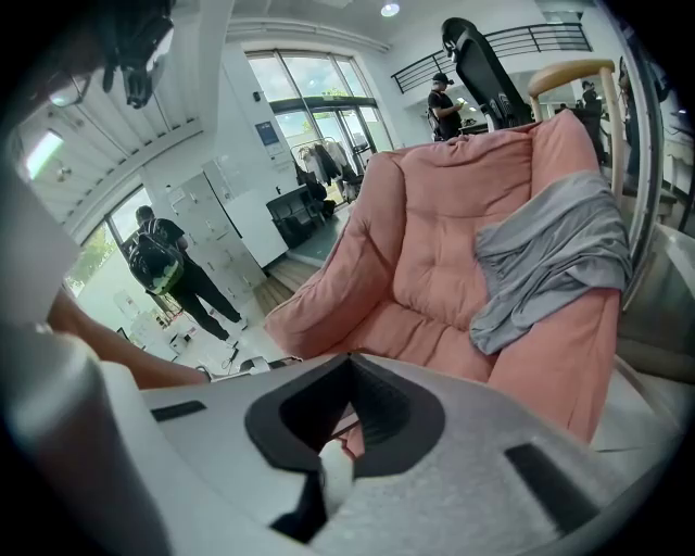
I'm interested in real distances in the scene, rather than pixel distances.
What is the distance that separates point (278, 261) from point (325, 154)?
7.140 feet

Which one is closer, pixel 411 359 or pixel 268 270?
pixel 411 359

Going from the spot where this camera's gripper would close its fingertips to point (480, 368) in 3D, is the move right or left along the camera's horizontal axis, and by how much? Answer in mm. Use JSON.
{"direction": "right", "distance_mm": 273}

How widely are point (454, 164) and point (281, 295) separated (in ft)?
6.478

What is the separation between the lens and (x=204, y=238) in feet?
5.860

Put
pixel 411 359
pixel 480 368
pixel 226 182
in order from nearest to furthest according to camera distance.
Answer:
pixel 480 368, pixel 411 359, pixel 226 182

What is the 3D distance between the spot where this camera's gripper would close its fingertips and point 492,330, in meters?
0.339

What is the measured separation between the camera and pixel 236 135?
75.96 inches

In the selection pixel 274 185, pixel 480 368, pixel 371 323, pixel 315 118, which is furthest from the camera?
pixel 315 118

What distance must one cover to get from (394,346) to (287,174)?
320.8 cm

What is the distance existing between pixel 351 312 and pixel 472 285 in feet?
1.111

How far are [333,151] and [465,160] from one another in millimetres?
3285

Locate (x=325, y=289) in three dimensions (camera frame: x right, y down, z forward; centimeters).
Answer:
(-6.7, 5.5, 46.4)

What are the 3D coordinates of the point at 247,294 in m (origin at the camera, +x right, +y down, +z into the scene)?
(-1.545, 0.375, 2.253)

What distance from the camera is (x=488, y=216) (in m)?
0.334

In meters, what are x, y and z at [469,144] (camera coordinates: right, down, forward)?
(0.313, -0.324, 0.303)

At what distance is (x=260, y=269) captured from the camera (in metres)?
2.340

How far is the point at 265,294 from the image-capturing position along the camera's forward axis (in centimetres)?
208.7

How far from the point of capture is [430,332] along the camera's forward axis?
40.8cm

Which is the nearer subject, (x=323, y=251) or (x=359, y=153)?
(x=323, y=251)

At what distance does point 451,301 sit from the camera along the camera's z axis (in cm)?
39.5

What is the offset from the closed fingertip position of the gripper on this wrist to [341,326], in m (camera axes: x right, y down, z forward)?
(-0.013, 0.109, 0.353)

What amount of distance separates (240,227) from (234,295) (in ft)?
3.308

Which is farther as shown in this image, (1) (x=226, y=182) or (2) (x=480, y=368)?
(1) (x=226, y=182)

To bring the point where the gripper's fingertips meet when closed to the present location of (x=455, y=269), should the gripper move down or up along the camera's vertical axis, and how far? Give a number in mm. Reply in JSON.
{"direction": "up", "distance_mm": 54}

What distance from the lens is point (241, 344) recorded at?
5.064 ft

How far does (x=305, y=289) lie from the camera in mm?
474
